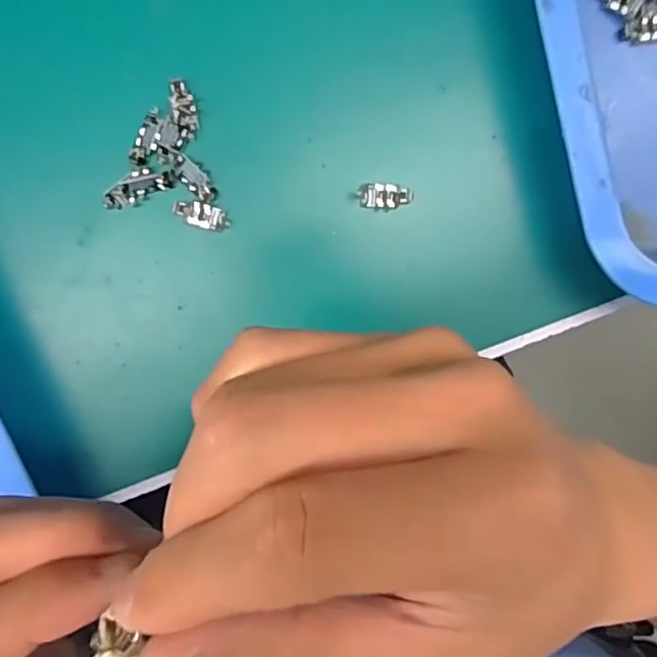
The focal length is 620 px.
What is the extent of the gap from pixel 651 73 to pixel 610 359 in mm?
864

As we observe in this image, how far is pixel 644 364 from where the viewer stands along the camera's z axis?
1.063 metres

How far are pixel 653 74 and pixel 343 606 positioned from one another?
0.283 meters

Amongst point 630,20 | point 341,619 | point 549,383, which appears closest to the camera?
point 341,619

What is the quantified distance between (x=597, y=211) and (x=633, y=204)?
0.169 ft

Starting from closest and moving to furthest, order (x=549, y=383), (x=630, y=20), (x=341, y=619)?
(x=341, y=619) → (x=630, y=20) → (x=549, y=383)

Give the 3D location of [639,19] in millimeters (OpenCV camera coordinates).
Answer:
(142, -141, 284)

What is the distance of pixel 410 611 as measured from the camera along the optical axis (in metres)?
0.134

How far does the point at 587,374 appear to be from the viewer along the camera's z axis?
1075 millimetres

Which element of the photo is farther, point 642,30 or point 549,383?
point 549,383

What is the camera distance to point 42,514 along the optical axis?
14.7cm

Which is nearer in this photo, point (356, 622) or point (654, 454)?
point (356, 622)

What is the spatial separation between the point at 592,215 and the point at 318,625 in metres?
0.210

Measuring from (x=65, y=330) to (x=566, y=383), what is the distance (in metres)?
0.916

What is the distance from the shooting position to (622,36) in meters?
0.289

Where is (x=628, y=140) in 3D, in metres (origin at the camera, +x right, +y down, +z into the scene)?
(0.144, -0.090, 0.298)

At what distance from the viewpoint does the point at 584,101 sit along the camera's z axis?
0.259 meters

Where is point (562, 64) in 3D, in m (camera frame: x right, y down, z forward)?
(0.097, -0.110, 0.258)

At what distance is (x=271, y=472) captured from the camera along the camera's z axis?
4.49 inches

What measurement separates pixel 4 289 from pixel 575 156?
0.919 ft

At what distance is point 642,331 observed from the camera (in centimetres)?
105.1

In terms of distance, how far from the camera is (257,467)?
0.375 ft

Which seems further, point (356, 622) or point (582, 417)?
point (582, 417)
